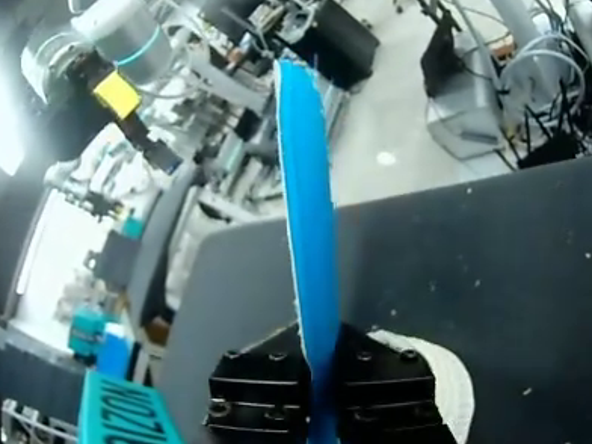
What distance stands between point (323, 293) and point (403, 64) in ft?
6.50

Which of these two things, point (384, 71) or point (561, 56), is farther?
point (384, 71)

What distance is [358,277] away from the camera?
25.8 cm

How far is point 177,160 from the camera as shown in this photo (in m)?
0.29

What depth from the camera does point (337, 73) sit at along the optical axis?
198.4 centimetres

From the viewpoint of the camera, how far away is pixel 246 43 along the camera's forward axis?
2.07 m

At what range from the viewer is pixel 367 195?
1461mm

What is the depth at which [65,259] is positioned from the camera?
382.3 centimetres

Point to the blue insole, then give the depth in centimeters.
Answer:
(310,218), 7.8 centimeters

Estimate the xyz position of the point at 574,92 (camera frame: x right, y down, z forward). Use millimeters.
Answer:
(779, -361, 586)

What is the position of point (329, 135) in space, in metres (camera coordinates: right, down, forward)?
(0.214, -0.555, 1.985)

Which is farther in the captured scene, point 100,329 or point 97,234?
point 97,234

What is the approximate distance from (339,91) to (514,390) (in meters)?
2.16

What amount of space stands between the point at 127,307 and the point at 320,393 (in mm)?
1779

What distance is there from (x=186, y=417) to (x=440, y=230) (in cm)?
44.9

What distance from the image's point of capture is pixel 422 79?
1.49m

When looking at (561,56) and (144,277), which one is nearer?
(561,56)

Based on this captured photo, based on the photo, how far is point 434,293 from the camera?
0.19m
